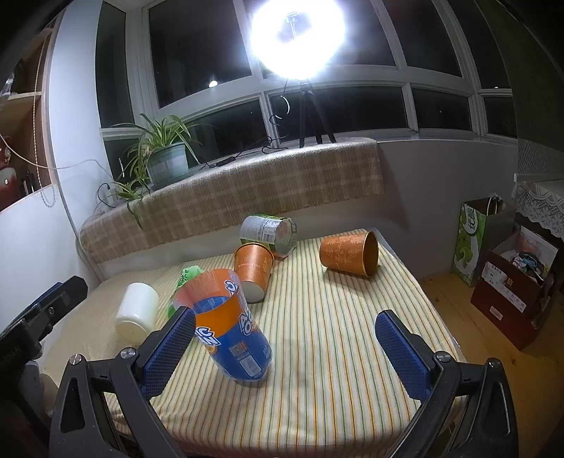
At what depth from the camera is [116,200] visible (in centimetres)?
62.9

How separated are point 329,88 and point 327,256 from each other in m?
1.021

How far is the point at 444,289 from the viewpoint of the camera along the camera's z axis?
503 millimetres

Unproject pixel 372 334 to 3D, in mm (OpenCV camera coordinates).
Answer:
(105, 113, 237)

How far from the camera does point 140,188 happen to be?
0.440 m

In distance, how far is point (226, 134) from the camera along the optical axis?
1.046 meters

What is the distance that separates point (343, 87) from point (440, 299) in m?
1.070

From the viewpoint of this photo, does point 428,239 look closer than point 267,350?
No

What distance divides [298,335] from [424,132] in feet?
4.111

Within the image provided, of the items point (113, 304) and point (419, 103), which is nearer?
point (113, 304)

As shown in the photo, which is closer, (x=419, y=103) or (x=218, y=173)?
(x=218, y=173)

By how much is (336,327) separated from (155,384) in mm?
238

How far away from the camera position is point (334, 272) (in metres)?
0.361

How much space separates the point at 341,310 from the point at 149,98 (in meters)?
1.393

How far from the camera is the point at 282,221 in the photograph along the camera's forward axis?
0.408 meters

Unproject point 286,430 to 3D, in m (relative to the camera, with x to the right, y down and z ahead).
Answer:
(0.000, 0.186, 0.158)

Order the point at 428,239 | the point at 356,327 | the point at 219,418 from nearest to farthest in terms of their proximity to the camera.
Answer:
the point at 219,418
the point at 356,327
the point at 428,239

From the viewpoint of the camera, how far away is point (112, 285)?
46.7cm

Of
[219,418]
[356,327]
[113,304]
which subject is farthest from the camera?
[113,304]

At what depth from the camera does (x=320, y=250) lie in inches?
13.89

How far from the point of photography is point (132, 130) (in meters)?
0.844

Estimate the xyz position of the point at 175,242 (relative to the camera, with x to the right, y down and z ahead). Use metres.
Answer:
(-0.285, -0.002, 0.512)

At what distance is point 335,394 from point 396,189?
1.474 feet
